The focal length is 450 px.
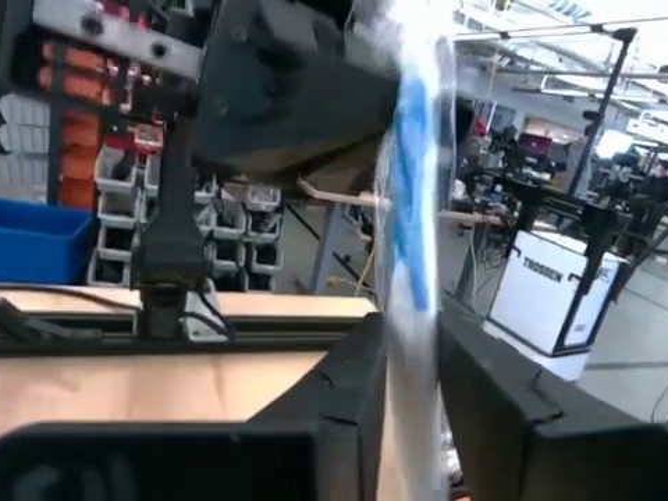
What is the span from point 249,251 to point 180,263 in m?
1.788

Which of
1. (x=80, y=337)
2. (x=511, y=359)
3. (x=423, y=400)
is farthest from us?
(x=80, y=337)

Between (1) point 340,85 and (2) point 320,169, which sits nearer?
(1) point 340,85

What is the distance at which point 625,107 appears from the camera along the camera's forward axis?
4.417 m

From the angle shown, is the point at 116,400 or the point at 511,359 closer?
the point at 511,359

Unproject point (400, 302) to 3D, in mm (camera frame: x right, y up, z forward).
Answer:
(15, -12, 99)

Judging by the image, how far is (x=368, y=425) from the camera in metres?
0.062

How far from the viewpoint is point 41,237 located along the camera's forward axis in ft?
6.115

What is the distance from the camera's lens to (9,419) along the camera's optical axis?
435 millimetres

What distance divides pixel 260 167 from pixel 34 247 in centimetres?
203.8

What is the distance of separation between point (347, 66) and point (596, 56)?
5522mm

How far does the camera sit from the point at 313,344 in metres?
0.659

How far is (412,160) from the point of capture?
0.338 ft

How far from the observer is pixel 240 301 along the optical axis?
740 mm

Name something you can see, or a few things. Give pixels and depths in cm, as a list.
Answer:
- wrapper (412, 209): 10.1 cm

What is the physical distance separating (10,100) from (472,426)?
276.2 cm

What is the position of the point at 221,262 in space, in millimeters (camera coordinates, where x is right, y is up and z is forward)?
(-554, -59, 2287)

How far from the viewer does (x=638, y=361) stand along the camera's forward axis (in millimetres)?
3052
